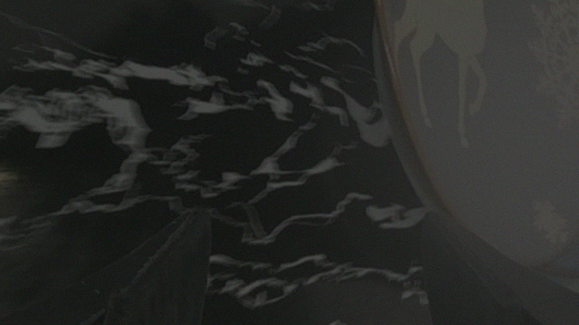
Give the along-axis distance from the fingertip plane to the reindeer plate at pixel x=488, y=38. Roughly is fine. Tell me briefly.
Roughly 14 cm.
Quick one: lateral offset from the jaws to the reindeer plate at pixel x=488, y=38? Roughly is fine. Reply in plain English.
For the reindeer plate at pixel x=488, y=38: 8 cm to the right.
